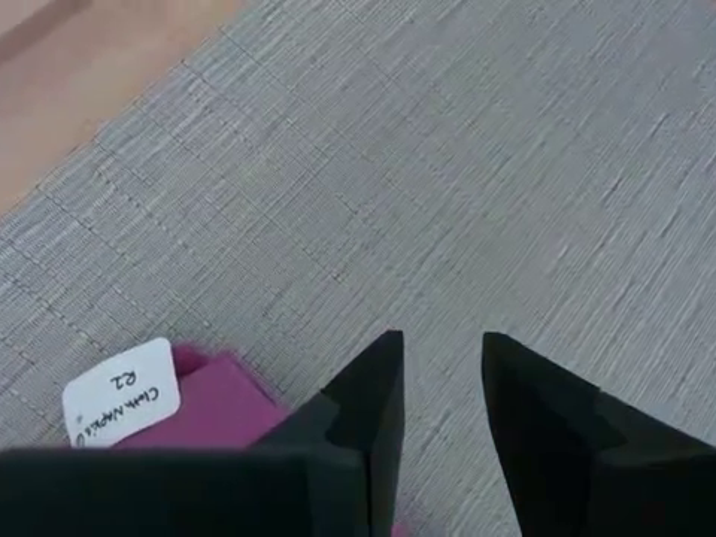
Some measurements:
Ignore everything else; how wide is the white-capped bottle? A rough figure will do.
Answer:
I can't see the white-capped bottle here.
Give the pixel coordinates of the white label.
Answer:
<120, 391>
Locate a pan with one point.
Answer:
I don't see a pan.
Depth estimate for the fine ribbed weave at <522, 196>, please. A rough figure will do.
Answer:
Around 262 millimeters.
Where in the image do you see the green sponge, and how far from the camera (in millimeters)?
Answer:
I can't find the green sponge in this picture.
